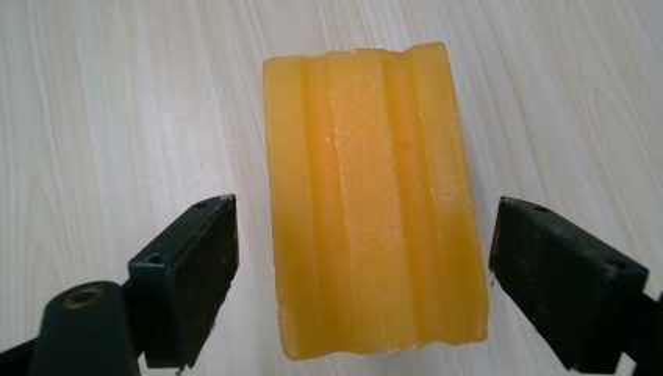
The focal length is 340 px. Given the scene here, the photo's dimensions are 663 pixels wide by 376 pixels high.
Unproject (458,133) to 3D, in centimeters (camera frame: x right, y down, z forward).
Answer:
(4.5, -1.9, 11.8)

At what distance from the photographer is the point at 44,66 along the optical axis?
215 millimetres

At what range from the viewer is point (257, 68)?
0.700ft

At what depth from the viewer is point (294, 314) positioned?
108 millimetres

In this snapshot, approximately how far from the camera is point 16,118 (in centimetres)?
21.0

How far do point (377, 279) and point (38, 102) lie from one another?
0.238 meters

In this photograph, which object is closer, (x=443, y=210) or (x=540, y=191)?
(x=443, y=210)

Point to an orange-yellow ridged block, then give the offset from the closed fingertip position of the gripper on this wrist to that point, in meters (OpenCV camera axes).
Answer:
[374, 195], offset (0.006, -0.006, 0.003)

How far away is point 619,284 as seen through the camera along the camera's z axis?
0.201 ft

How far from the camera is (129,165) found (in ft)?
0.673

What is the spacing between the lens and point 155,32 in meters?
0.218

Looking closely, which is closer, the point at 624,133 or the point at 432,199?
the point at 432,199

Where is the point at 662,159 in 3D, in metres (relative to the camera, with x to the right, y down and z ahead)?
(0.201, -0.018, 0.204)

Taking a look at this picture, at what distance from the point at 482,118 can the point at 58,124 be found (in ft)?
0.860

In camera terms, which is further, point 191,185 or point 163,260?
point 191,185

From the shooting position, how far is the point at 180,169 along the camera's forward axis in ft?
0.671

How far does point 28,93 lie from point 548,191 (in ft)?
1.069

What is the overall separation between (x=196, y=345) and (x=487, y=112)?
7.93 inches
